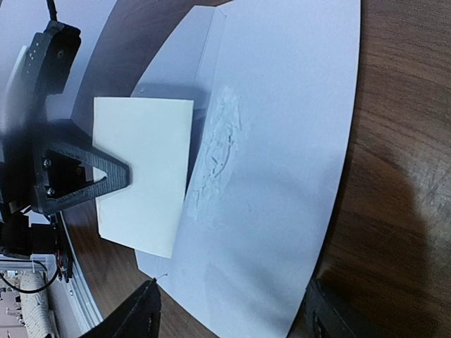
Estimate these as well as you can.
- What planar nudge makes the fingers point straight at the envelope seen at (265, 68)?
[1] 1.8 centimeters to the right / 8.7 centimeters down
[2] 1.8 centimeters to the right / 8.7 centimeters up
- [2] 1.8 centimeters to the right / 8.7 centimeters up
